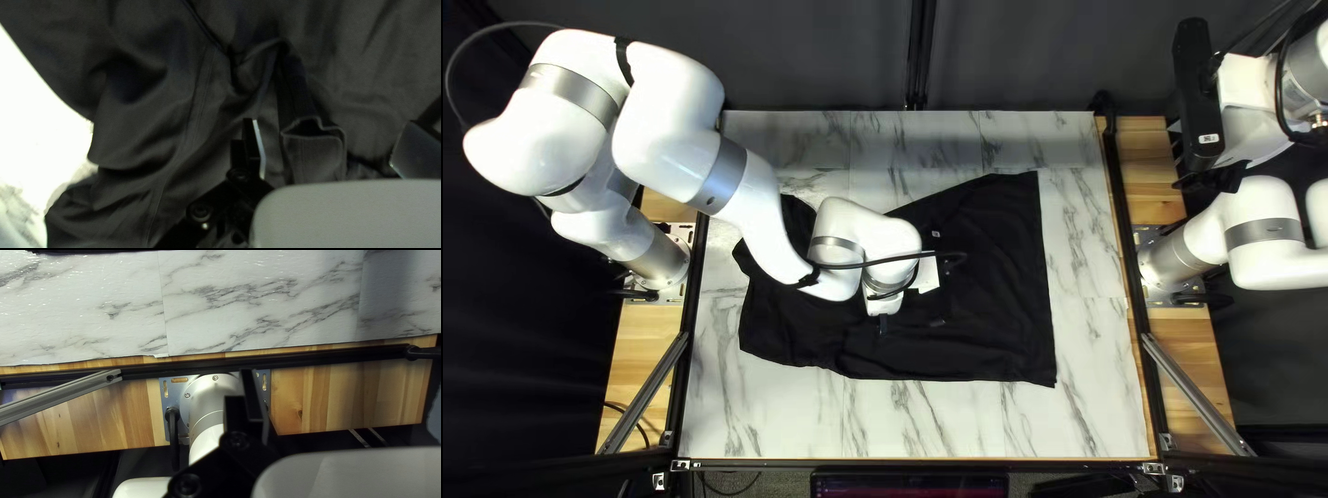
### How far into the scene is the point at [175, 273], counting from the camera? Report lengths in centimeters. Spell it out.
forty-nine centimetres

### Can you tell if the point at [267, 469] is closer to the camera than the wooden board at [349, 398]?
yes

### Tell me the distance from the viewpoint to the point at [393, 362]. Report lengths in centimeters. Spell it out.
fifty-eight centimetres

### Work out how far the point at [245, 267] is from the camera's viewpoint. Report lengths in centimeters. Spell it out.
fifty centimetres

